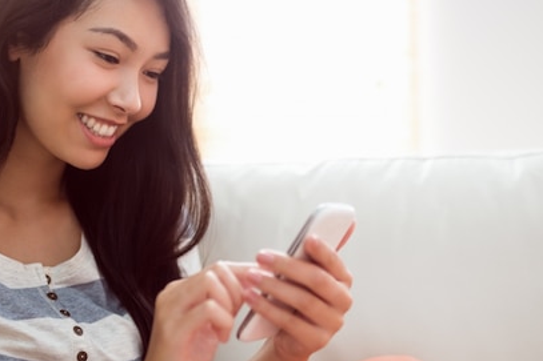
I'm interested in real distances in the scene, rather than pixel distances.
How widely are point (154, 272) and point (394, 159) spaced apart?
0.46m

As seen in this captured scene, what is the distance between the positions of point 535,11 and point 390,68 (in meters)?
0.61

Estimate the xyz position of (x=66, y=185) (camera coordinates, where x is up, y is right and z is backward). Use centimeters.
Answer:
(-1, -33, -105)

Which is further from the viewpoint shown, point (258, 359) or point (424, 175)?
point (424, 175)

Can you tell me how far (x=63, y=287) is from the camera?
0.88 m

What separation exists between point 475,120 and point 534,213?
1739 mm

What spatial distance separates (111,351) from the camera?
2.78ft

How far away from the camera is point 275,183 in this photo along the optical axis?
1.14m

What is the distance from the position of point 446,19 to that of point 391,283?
1950 mm

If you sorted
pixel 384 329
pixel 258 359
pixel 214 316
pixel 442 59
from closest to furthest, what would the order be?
pixel 214 316 < pixel 258 359 < pixel 384 329 < pixel 442 59

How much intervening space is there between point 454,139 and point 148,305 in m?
2.04

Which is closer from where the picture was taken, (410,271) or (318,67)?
(410,271)

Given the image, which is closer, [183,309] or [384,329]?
[183,309]

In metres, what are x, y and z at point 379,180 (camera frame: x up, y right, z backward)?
(0.00, 0.18, -1.12)

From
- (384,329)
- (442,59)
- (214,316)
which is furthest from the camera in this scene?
(442,59)

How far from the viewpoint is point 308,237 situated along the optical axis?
0.65 metres

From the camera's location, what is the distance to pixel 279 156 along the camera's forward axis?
9.26 ft

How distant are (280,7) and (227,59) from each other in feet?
1.05

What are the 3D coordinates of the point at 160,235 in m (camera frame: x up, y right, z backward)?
(-0.09, -0.18, -1.04)

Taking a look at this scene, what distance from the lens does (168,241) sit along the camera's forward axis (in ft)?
3.40

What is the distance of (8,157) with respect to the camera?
0.95m

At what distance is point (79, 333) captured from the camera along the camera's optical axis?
819 millimetres

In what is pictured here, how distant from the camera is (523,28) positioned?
105 inches
